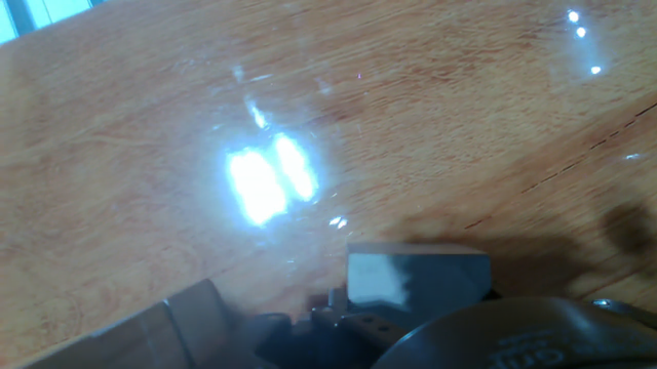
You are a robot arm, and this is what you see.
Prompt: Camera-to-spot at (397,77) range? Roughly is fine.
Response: 26 cm

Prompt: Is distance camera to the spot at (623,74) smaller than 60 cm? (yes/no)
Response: yes

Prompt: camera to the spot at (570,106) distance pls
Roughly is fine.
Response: 26 cm

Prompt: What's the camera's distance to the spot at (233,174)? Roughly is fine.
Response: 26 cm

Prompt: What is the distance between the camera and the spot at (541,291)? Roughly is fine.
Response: 25 cm

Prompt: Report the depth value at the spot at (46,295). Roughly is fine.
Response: 25 cm

